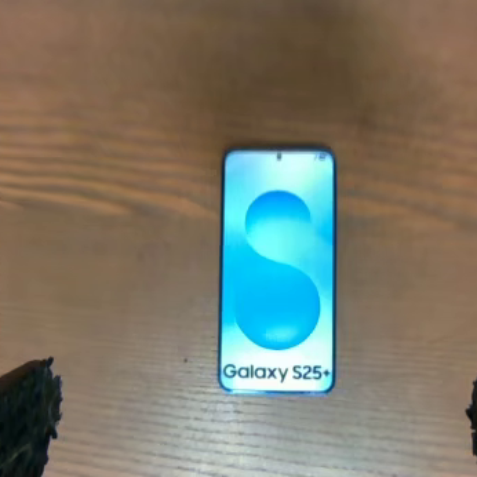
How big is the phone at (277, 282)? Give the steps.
Actual size ≈ 15.7 cm
Opposite edges: (277, 146), (277, 392)
Size in the image = 392 − 146 = 246 px
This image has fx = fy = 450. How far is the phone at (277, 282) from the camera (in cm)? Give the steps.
Distance = focal length × actual size ÷ size in the image = 450 × 15.7 ÷ 246 = 28.7 cm
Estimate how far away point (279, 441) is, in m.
0.290
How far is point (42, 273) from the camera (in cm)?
29.7
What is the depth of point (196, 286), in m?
0.297
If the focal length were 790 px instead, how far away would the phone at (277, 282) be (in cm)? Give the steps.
Distance = focal length × actual size ÷ size in the image = 790 × 15.7 ÷ 246 = 50.4 cm
